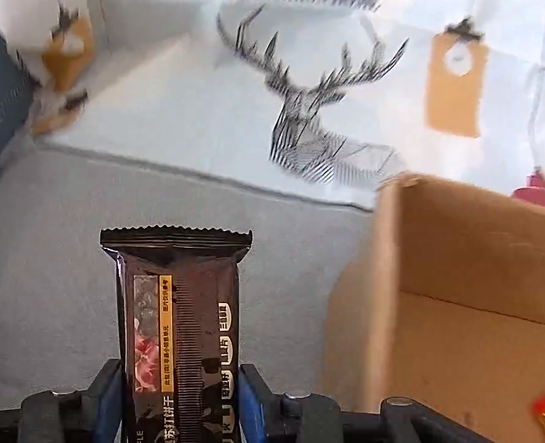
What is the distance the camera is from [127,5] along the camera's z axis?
405mm

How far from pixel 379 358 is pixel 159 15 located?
1.269 feet

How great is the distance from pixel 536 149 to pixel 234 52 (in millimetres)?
334

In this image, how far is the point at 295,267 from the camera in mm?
328

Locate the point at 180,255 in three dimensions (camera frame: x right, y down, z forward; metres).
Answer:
(-0.025, 0.009, 0.121)

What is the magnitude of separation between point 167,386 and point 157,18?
40.1 cm

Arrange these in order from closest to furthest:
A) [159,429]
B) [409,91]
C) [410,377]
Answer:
[159,429] < [410,377] < [409,91]

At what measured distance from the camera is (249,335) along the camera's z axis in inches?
11.53

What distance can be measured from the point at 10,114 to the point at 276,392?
348 millimetres

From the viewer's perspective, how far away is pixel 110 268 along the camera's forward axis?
30.9cm

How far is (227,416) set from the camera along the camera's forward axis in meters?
0.11

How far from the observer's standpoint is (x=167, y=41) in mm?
433

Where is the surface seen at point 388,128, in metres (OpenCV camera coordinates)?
(0.113, -0.089, 0.426)

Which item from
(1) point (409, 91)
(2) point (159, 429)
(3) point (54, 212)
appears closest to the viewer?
(2) point (159, 429)

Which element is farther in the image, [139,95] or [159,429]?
[139,95]

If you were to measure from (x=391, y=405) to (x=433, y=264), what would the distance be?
189 millimetres

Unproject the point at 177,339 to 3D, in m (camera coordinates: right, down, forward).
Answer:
(-0.024, 0.031, 0.115)

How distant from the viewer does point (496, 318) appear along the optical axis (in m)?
0.29

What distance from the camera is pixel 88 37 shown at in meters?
0.41

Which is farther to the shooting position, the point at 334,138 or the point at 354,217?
the point at 334,138

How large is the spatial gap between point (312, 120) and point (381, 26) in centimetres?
12.5

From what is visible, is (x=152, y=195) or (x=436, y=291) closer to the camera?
(x=436, y=291)

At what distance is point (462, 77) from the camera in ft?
1.42
